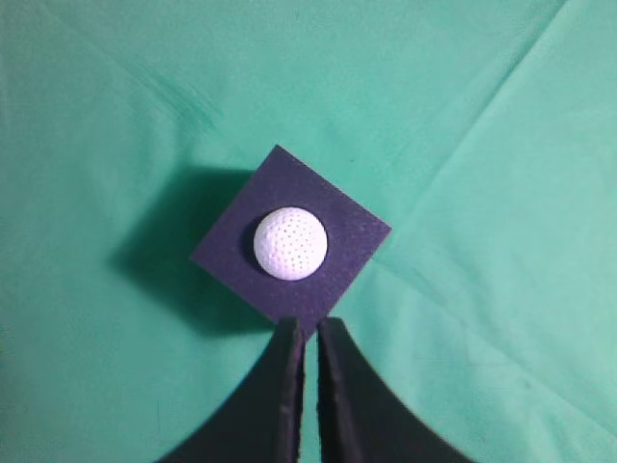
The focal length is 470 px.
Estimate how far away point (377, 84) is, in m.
0.346
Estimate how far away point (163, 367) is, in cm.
33.6
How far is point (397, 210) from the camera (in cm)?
33.7
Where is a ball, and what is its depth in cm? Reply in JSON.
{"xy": [290, 244], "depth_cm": 24.6}
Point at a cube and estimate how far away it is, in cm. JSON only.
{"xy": [337, 242], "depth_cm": 25.7}
